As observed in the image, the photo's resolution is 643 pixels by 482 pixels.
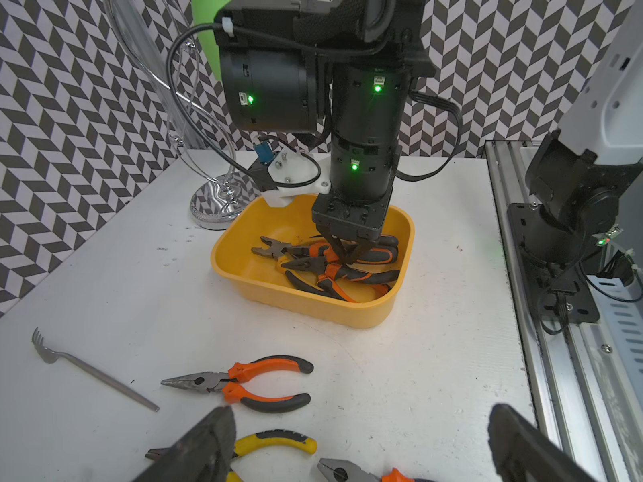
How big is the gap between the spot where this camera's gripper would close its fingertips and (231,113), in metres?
0.190

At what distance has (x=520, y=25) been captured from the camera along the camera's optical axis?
0.429 metres

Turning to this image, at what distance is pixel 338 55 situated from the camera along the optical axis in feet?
0.578

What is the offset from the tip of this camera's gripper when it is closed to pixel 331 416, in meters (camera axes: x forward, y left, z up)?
(0.169, -0.001, -0.108)

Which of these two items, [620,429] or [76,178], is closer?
[620,429]

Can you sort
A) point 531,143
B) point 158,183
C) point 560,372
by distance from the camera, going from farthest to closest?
1. point 158,183
2. point 531,143
3. point 560,372

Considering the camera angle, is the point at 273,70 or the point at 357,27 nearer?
the point at 357,27

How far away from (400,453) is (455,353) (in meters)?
0.113

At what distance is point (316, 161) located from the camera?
272 millimetres

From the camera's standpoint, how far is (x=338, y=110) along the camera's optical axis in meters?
0.204

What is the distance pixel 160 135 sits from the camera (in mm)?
685

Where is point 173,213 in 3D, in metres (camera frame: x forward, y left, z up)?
(0.546, 0.275, 0.045)

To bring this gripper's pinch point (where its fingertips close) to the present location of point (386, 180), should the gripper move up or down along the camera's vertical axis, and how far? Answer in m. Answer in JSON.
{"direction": "up", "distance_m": 0.107}

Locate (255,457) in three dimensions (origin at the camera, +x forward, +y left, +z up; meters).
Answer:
(0.250, 0.062, -0.192)

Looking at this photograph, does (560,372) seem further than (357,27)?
Yes

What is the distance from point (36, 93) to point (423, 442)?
70.1 centimetres

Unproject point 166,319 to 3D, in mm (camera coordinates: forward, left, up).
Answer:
(378, 205, -101)

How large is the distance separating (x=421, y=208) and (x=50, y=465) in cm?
53.3

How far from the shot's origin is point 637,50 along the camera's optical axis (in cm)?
18.0

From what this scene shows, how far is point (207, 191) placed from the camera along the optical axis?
541 millimetres

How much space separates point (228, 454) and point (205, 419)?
0.016 m

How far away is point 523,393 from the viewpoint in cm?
24.1

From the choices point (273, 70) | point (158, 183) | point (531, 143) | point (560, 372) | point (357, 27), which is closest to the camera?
point (357, 27)

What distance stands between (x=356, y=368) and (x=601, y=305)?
288mm

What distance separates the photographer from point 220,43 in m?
0.186

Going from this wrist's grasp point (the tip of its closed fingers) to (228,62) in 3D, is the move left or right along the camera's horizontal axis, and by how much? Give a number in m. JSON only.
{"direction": "left", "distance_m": 0.067}

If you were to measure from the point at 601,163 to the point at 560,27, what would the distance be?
0.361m
